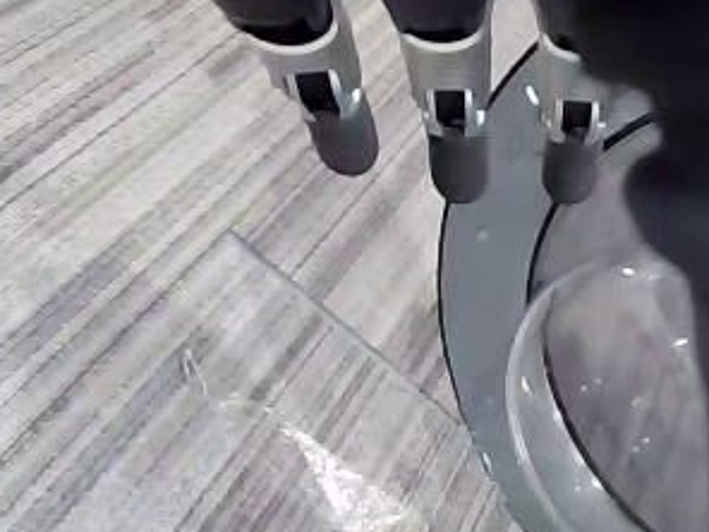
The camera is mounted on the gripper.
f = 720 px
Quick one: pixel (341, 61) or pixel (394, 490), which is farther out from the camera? Pixel (394, 490).
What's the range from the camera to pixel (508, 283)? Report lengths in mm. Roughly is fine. 441 mm.
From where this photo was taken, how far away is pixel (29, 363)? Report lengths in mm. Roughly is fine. 634 mm.
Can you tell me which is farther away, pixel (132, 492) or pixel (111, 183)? Pixel (111, 183).
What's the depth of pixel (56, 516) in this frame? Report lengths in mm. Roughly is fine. 598 mm.
